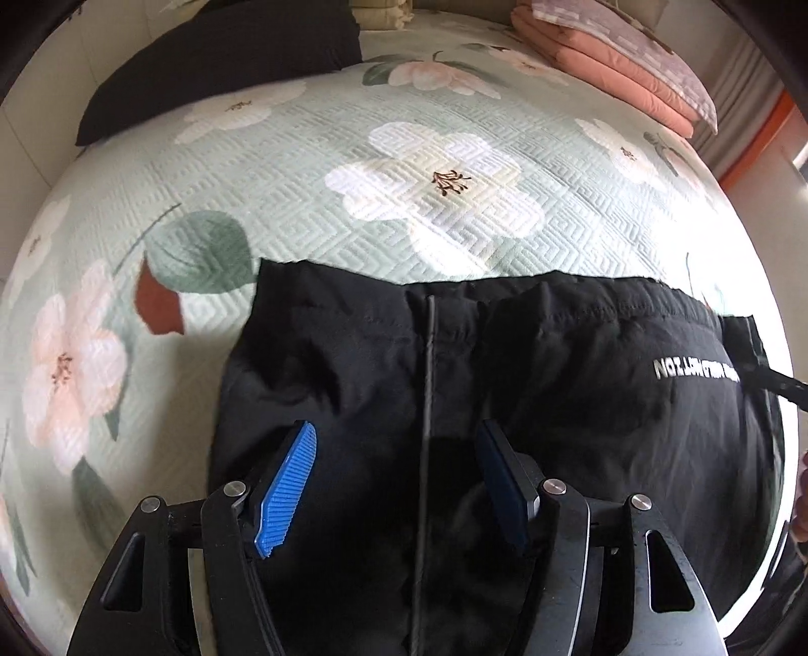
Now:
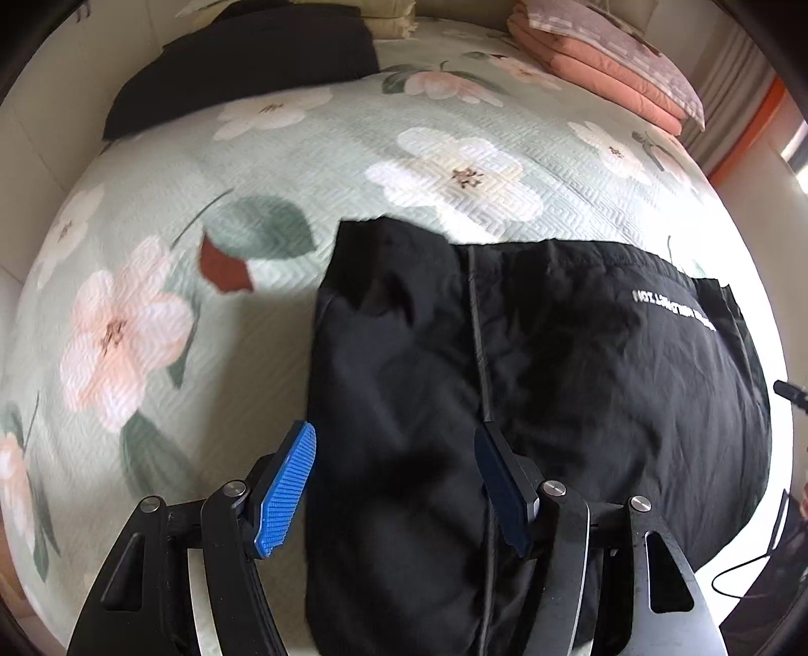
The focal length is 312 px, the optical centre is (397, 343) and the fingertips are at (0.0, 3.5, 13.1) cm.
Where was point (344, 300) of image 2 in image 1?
[255, 376]
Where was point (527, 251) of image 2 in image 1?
[514, 299]
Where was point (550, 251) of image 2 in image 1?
[545, 301]
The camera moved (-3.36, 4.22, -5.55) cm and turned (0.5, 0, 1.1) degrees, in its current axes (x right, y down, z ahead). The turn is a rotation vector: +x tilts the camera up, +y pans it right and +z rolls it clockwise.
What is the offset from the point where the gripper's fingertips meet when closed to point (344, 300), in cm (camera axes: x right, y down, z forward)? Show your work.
In image 1: (255, 376)
Lens distortion: too large to triangulate
Depth by eye ≈ 18.0 cm
Right of the camera = (x − centre x) × depth / focal length = (344 − 397) × 18.0 / 312 = -3.1 cm
Down from the camera = (y − centre y) × depth / focal length = (300 − 343) × 18.0 / 312 = -2.5 cm
Offset = (right, down, depth) − fingertips = (-3.1, -2.5, 18.0) − (0.0, 3.5, 13.1) = (-3.1, -6.0, 4.9) cm
Is that point where the fingertips would close? no
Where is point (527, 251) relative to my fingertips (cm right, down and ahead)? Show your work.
In image 1: (514, 299)
Lens distortion: too large to triangulate
Depth by eye ≈ 19.5 cm
Right of the camera ≈ 9.0 cm
Down from the camera ≈ -6.4 cm
Offset = (right, down, depth) − fingertips = (9.0, -6.4, 19.5) − (0.0, 3.5, 13.1) = (9.0, -9.9, 6.4) cm
Is that point where the fingertips would close? no
